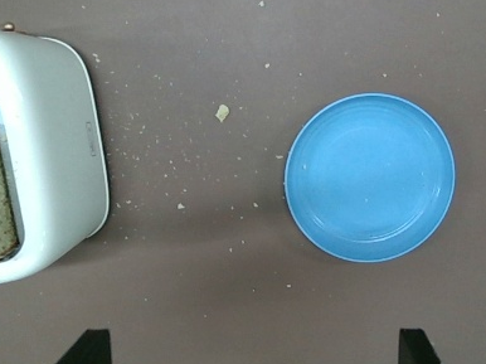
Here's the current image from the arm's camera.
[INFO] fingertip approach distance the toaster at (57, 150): 28 centimetres
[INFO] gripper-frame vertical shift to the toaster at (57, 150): 4 centimetres up
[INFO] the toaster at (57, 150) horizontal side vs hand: left
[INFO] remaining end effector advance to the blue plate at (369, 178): 42 centimetres
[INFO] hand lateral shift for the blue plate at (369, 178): 11 centimetres to the right
